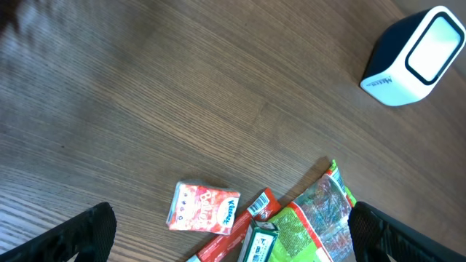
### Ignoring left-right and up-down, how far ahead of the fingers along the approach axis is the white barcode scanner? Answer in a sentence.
The white barcode scanner lies ahead of the gripper tips, along the gripper axis, by 11 in.

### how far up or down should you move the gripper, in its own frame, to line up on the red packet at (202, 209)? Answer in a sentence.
The up/down offset of the red packet at (202, 209) from the tool axis, in the end effector's frame, is 5 in down.

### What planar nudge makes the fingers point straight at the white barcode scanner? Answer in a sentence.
Before approaching the white barcode scanner, the arm must first move 10 in to the right and 1 in up.

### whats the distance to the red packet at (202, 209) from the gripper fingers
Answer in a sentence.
From the fingertips, the distance to the red packet at (202, 209) comes to 7 in.

